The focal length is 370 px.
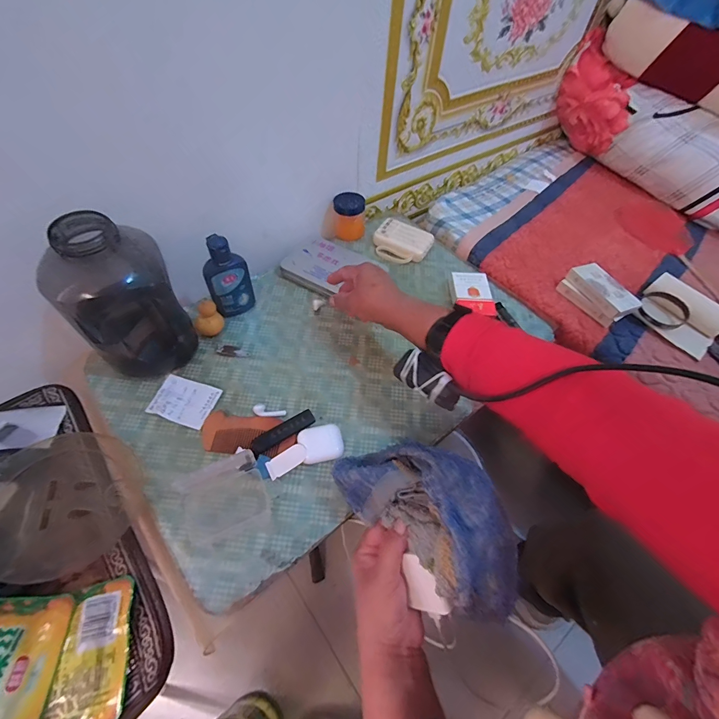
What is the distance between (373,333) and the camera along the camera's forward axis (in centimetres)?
56.3

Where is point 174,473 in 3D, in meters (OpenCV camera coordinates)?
(-0.215, 0.133, 0.427)

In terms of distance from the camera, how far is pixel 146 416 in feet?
1.52

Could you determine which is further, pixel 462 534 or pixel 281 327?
pixel 281 327

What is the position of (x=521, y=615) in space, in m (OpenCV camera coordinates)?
(0.326, 0.517, 0.742)

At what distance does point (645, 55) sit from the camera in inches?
29.45

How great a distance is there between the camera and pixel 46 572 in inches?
13.66

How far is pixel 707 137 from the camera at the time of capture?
72.2 cm

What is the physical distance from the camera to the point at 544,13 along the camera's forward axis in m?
0.67

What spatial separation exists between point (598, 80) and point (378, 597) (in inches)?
40.73

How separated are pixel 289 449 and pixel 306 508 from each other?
0.07 metres

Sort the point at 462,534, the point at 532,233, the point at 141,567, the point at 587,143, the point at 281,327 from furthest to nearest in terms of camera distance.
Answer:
the point at 587,143 → the point at 532,233 → the point at 281,327 → the point at 141,567 → the point at 462,534

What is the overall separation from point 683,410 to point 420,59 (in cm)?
60.9

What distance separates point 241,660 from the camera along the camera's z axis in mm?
708

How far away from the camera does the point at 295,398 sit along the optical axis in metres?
0.49

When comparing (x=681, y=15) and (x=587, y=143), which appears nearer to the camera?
(x=681, y=15)

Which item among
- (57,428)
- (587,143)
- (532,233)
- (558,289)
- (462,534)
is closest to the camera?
(462,534)

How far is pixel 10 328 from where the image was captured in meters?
0.50

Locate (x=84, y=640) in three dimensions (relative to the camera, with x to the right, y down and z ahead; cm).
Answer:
(-23.9, 24.5, 32.0)

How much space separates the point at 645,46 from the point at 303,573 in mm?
1283

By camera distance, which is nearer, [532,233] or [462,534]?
[462,534]

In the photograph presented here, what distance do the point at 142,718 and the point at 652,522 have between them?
87.4cm

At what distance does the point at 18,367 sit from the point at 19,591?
1.007 ft
